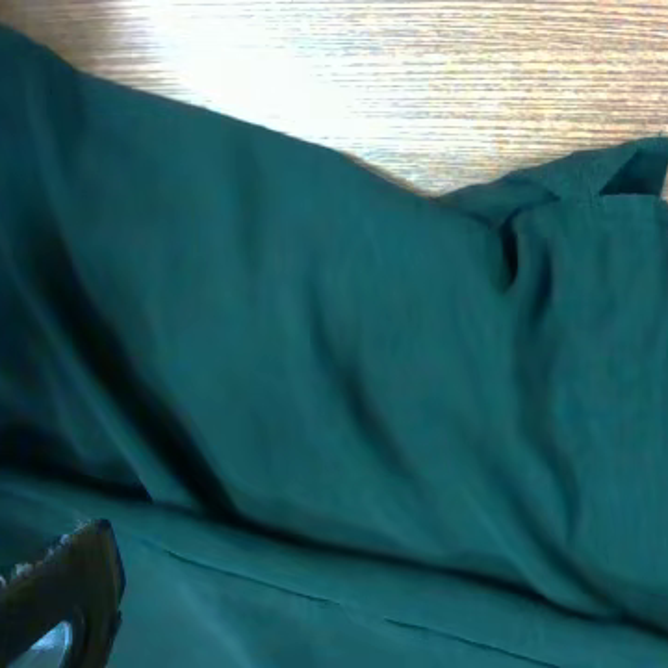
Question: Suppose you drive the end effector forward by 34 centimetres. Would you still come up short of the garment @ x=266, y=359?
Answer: no

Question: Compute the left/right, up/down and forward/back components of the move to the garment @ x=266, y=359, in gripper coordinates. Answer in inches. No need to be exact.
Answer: left by 3, down by 2 and forward by 6

